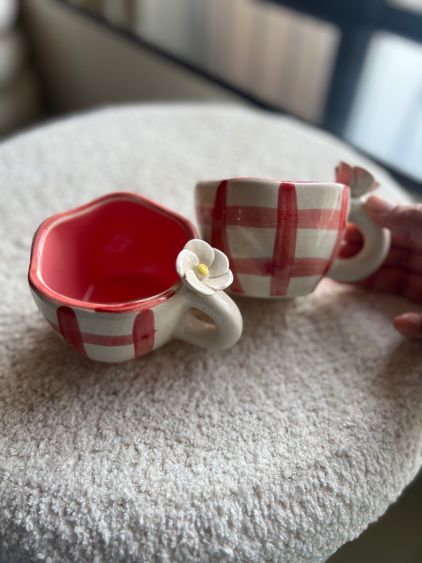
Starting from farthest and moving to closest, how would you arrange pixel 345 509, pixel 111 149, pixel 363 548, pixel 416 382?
pixel 111 149, pixel 363 548, pixel 416 382, pixel 345 509

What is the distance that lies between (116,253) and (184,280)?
0.52 ft

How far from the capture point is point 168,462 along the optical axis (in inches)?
12.9

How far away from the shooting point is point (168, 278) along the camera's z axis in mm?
415

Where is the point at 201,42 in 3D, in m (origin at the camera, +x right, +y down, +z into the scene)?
(-0.02, -0.58, 1.10)

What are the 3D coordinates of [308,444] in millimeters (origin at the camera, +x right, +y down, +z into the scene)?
(75, 124, 347)

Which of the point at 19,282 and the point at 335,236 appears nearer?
the point at 335,236

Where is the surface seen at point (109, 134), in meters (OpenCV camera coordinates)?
(-0.14, -0.20, 0.62)

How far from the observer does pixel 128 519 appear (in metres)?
0.30

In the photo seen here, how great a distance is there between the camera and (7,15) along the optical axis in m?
1.07

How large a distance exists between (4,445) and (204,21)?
1.06 meters

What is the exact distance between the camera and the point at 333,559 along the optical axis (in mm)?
442

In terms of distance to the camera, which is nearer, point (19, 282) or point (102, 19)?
point (19, 282)

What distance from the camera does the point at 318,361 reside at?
405 mm

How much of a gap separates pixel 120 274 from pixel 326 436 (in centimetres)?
23

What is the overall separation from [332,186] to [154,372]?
21cm

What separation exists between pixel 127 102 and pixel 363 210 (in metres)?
0.94

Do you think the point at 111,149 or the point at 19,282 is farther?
the point at 111,149

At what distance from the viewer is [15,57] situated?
1105 millimetres

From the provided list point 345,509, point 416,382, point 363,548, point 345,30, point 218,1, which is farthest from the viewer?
point 218,1

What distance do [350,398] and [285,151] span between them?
365mm

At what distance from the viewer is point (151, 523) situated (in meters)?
0.30

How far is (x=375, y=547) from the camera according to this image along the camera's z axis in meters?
0.48
